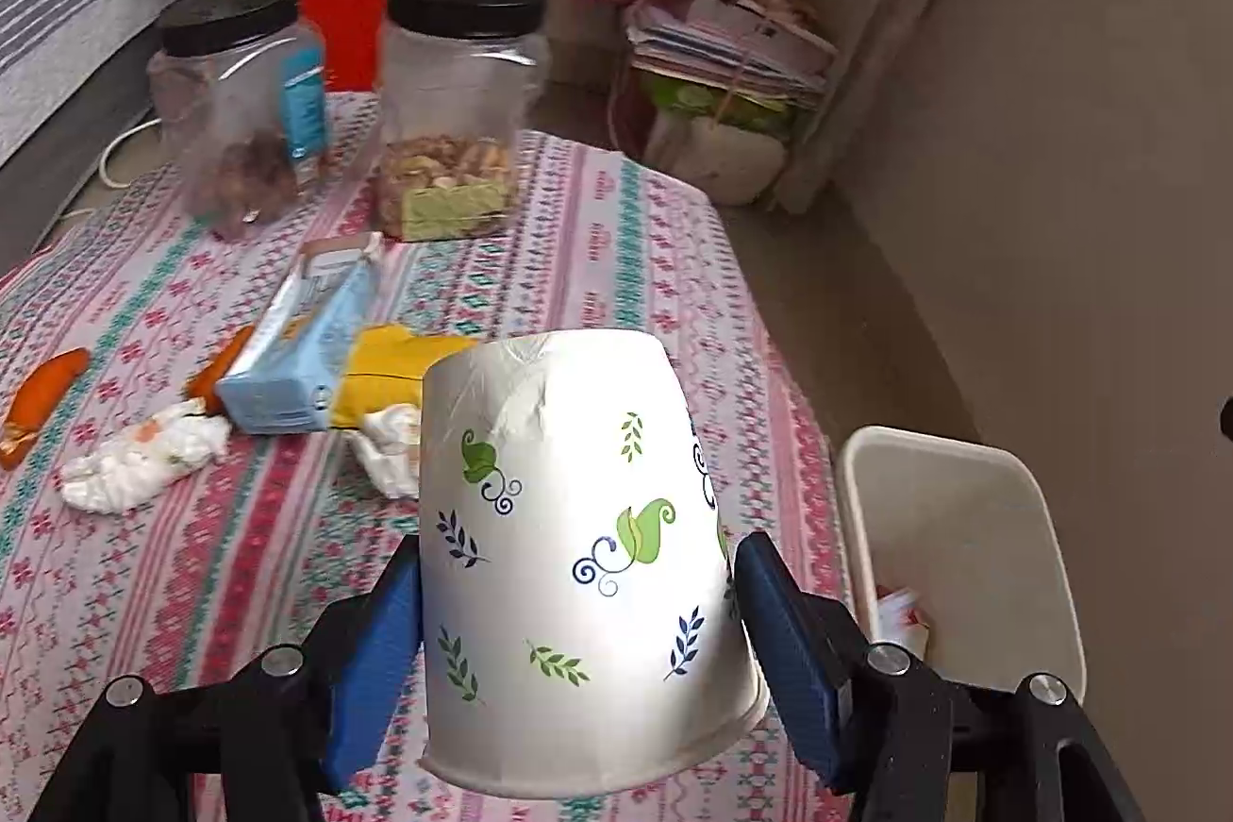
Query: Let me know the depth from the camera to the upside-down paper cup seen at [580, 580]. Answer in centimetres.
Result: 9.3 cm.
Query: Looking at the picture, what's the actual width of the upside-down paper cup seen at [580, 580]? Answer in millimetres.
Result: 60 mm.
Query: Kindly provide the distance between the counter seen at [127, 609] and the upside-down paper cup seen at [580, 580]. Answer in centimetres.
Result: 24.1 cm.
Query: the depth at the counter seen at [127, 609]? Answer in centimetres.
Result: 19.1 cm.
